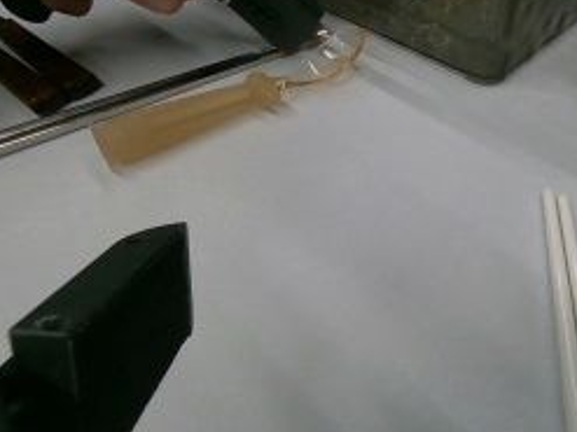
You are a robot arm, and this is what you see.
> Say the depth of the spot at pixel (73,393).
Approximately 2.5 in.
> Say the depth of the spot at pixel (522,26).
Approximately 8.2 in.
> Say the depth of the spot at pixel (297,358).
Approximately 5.9 in.
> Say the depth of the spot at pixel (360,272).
Approximately 6.6 in.
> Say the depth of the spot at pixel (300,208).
Approximately 7.5 in.
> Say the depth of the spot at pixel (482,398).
Approximately 5.3 in.
